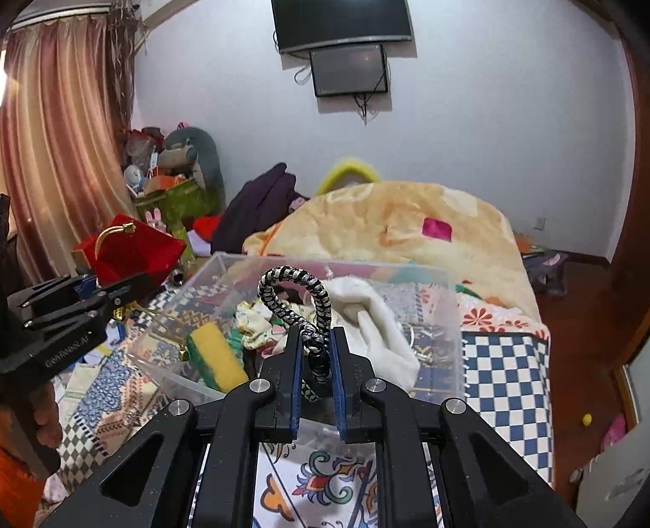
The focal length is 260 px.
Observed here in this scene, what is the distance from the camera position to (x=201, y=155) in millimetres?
1480

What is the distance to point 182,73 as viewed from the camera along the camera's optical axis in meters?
1.278

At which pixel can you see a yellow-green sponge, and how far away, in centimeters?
(215, 356), 18.0 centimeters

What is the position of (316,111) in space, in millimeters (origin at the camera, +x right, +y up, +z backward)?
(-37, 879, -1318)

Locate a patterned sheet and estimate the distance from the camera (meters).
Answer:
(320, 482), 0.142 meters

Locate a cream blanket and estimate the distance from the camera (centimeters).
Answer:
(396, 225), 67.5 centimeters

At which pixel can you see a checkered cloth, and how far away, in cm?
[506,373], 18.8 cm

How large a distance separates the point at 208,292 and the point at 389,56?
1.458 meters

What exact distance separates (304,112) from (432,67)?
78.2 centimetres

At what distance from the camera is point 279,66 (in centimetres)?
119.3

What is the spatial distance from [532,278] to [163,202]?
2149 millimetres

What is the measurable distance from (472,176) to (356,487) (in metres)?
1.570

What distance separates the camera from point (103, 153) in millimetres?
1172

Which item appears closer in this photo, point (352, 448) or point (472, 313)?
point (352, 448)

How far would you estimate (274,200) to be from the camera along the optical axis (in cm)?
88.1

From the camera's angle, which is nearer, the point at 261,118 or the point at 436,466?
the point at 436,466

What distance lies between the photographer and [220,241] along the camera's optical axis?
2.786ft

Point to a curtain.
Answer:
[59,141]

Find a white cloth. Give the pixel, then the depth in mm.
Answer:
[375, 322], 179 mm

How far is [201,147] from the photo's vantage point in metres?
1.468

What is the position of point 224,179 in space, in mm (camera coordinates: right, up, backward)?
(-707, 611, -1695)

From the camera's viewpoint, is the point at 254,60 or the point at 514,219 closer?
the point at 254,60

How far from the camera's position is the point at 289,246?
0.695 metres
